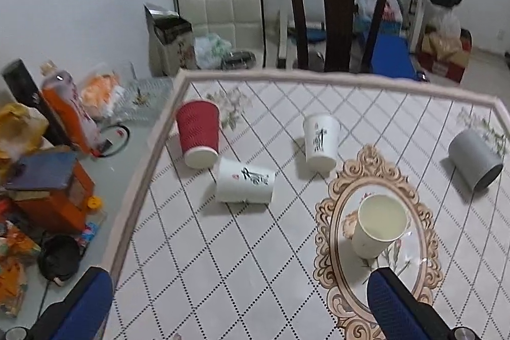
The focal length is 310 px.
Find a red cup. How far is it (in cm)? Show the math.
Position in the image: (197, 117)
Edges: (197, 100), (197, 168)
Apparent size = 168 − 100 = 68 px
Physical size ≈ 12.5 cm
Distance from the camera = focal length × physical size ÷ apparent size = 310 × 12.5 ÷ 68 = 57.0 cm
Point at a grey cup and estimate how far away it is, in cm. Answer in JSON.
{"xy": [475, 160], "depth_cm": 43.2}
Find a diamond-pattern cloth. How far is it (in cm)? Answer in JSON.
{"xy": [214, 274], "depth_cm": 43.7}
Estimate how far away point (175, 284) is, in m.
0.431
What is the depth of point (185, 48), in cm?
108.0
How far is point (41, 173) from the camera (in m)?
0.428
